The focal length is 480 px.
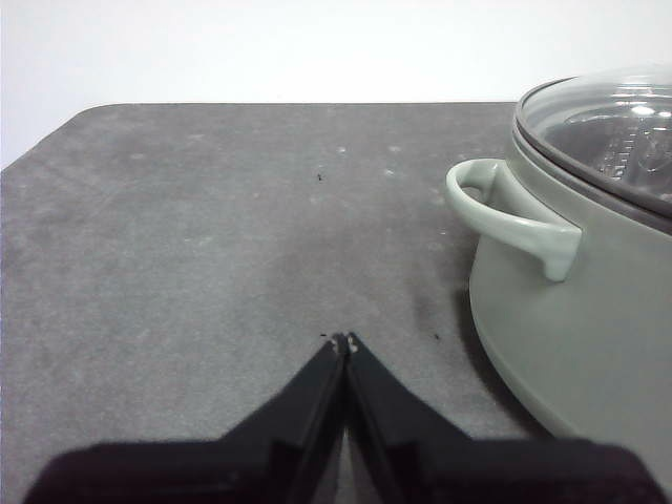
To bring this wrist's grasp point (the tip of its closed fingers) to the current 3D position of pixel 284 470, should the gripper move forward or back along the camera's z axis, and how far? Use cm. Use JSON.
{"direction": "back", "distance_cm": 7.0}

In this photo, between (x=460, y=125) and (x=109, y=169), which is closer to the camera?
(x=109, y=169)

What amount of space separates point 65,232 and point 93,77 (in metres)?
0.419

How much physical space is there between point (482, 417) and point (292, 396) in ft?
0.636

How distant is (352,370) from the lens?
10.7cm

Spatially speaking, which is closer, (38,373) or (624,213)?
(624,213)

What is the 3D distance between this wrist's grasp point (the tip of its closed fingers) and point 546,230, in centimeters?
10.0

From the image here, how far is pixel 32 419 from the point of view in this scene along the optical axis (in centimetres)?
25.1

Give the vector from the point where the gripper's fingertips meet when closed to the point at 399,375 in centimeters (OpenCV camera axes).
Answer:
(3.3, 4.6, 14.9)

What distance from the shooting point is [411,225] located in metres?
0.431

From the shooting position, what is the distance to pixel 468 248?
0.398 metres

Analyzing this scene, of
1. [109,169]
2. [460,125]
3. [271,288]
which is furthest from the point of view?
[460,125]

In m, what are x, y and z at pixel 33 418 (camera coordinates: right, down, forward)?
(-0.164, 0.087, 0.252)

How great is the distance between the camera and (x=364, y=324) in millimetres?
318

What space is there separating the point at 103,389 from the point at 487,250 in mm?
226

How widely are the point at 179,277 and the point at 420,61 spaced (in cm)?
55.6

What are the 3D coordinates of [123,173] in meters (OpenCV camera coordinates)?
(-0.236, -0.085, 0.514)

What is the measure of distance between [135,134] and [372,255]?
0.405m

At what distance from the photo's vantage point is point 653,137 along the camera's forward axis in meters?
0.305

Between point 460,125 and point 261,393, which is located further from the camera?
point 460,125

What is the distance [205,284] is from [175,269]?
0.032m

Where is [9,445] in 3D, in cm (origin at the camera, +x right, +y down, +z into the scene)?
(-16.7, 9.7, 23.8)

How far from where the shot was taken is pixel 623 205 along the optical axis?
17.0cm

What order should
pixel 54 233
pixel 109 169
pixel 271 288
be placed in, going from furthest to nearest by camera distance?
pixel 109 169
pixel 54 233
pixel 271 288

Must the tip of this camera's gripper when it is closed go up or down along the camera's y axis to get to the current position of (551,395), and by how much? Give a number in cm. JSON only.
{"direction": "down", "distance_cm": 3.6}

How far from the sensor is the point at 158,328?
0.311 m

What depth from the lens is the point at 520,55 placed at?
0.751m
